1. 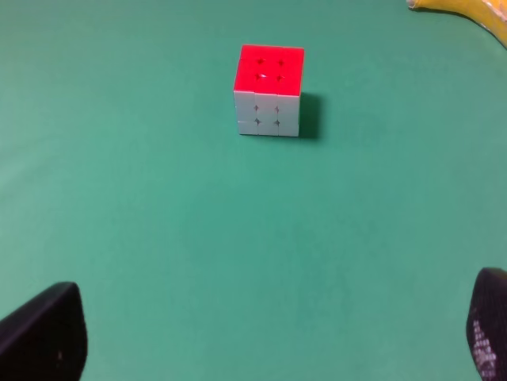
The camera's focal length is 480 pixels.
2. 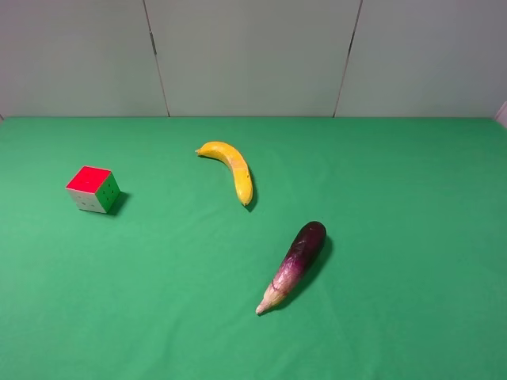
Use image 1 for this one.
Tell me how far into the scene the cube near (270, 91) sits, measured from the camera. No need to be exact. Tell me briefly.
Estimated at 396 millimeters.

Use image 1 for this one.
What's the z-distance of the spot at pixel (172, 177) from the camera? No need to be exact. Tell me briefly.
Roughly 423 millimeters.

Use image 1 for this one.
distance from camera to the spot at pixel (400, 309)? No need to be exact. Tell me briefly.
About 353 millimeters.

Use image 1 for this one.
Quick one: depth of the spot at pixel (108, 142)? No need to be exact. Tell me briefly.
Depth: 447 millimeters.

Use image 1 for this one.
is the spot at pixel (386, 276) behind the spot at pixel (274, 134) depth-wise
Nope.

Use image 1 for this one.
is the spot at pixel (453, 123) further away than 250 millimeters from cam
Yep.

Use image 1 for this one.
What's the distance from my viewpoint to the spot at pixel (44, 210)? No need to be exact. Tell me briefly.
412 millimeters.

